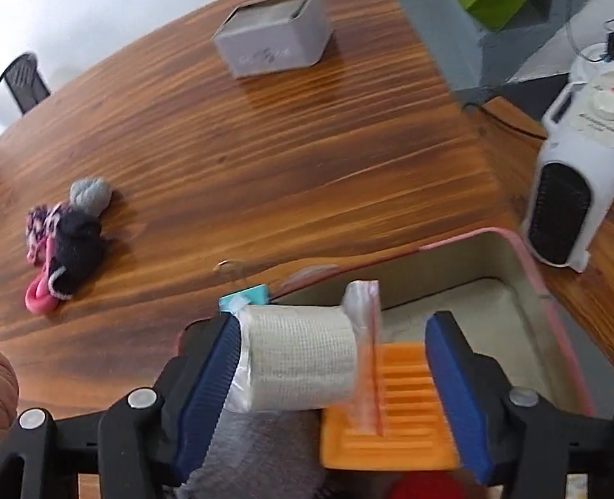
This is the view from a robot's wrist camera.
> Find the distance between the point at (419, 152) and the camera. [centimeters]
Estimated at 27.7 centimeters.
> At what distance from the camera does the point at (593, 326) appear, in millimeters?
The point at (593, 326) sits about 424 millimeters away.
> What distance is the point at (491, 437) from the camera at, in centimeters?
Its depth is about 6.7 centimeters.
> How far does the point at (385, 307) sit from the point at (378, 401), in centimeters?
~8.1 centimeters
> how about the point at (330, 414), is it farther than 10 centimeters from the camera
yes
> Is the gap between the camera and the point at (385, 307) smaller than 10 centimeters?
no
